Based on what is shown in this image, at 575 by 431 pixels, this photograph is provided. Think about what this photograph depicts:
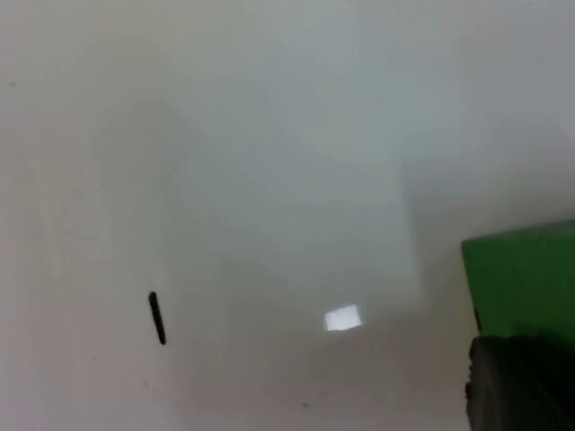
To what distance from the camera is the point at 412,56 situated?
15.1cm

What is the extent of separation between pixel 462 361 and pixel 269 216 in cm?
6.3

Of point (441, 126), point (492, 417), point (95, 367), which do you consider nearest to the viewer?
point (492, 417)

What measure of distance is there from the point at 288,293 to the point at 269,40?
6.5 cm

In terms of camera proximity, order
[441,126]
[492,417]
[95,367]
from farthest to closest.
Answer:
1. [441,126]
2. [95,367]
3. [492,417]

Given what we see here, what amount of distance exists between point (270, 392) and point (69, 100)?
0.086 meters

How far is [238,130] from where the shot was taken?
0.140 m

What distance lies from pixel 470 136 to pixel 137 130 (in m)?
0.088

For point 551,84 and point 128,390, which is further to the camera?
point 551,84

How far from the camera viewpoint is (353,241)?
0.467 ft

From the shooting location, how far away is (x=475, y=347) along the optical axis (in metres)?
0.116

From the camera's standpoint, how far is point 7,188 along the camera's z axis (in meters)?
0.128

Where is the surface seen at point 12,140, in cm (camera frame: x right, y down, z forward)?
(-6.5, -2.0, 12.9)

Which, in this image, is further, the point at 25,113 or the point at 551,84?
the point at 551,84

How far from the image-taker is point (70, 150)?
13.2 centimetres

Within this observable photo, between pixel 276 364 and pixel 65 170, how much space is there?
6.9 cm

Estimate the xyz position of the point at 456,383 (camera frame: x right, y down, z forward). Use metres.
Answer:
(0.043, 0.041, 0.144)

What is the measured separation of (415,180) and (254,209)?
4.4cm

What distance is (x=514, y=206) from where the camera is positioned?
0.152 meters

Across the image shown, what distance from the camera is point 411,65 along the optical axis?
0.494ft

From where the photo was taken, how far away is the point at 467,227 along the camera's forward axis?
0.488 feet

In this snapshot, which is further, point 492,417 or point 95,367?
point 95,367

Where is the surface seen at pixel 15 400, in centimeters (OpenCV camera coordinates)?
(-6.1, 3.9, 12.4)
